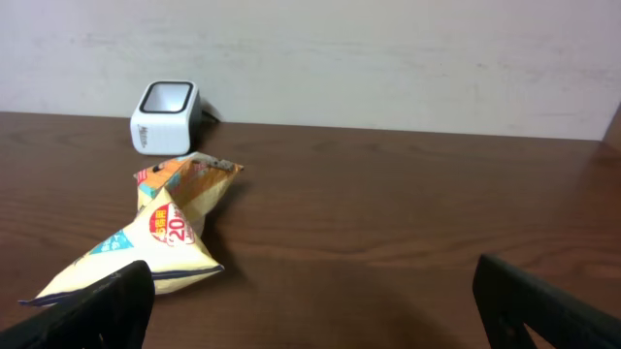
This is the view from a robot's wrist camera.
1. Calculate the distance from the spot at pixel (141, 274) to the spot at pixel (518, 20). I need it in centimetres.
63.3 cm
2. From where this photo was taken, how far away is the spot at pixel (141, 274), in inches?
3.4 in
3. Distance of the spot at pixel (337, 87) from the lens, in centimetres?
57.1 cm
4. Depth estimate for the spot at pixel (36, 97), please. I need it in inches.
23.7 in
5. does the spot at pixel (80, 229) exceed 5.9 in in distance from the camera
yes
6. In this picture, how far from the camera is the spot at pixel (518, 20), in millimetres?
505 mm
